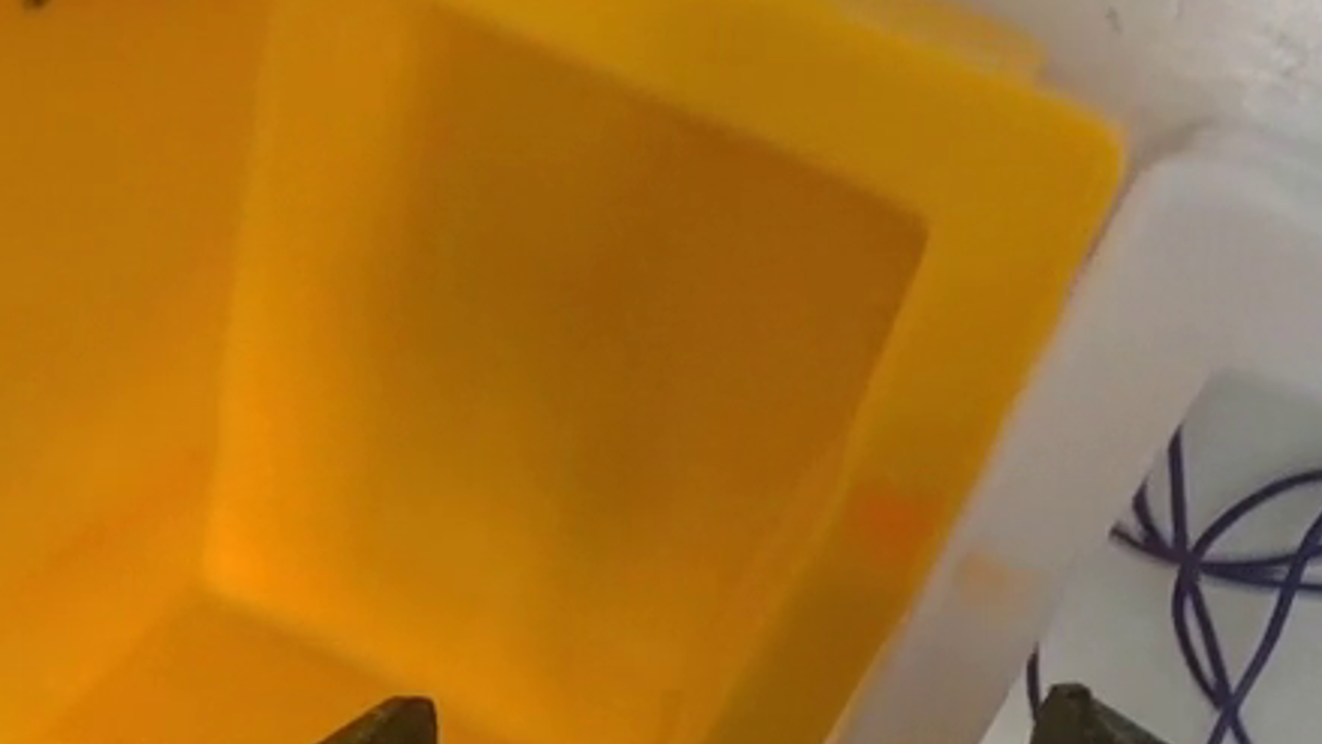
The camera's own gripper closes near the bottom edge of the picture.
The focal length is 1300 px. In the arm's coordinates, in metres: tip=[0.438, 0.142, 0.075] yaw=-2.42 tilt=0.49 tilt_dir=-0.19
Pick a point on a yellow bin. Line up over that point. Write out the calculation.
Yellow bin: at (402, 245)
Spot straight below the gripper: (734, 712)
Offset right in the picture ≈ -0.069 m
Offset up in the picture ≈ 0.035 m
Picture right, in the arm's axes = (cos(yaw), sin(yaw)) = (cos(-2.42), sin(-2.42)) = (-0.751, -0.661)
Picture up, in the arm's axes = (-sin(yaw), cos(yaw)) = (0.661, -0.751)
Move = offset right · picture right + offset up · picture up = -0.069 · (-0.751, -0.661) + 0.035 · (0.661, -0.751) = (0.075, 0.019) m
New position = tip + move = (0.438, 0.142) + (0.075, 0.019) = (0.513, 0.161) m
Length of the move = √(0.075² + 0.019²) = 0.077 m
Lined up to begin with (within 0.02 m)? 0.077 ≥ 0.02, so no
